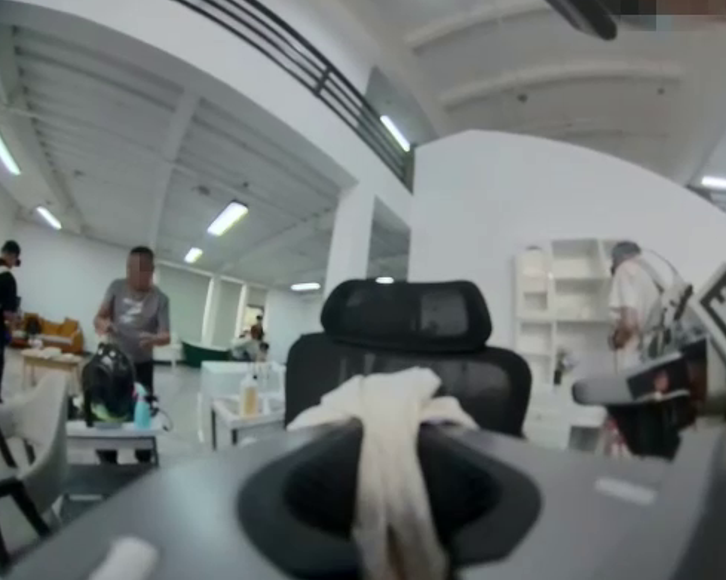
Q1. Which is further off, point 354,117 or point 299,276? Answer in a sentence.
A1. Of point 354,117 and point 299,276, the one sitting further away is point 299,276.

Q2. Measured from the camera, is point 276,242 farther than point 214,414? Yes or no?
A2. Yes

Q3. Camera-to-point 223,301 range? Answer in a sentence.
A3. Seen from the camera, point 223,301 lies at a depth of 5.07 metres.

